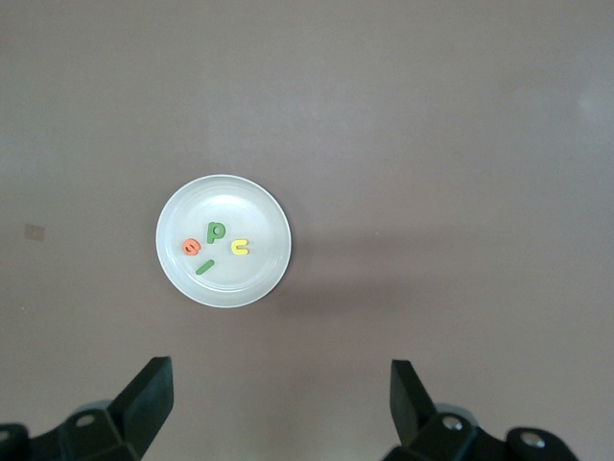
Input: Set the gripper width for the plate: how wide is it (centimeters)? Just the number.
Output: 19.6
Input: The plate — depth (centimeters)? Just the number.
Output: 55.9
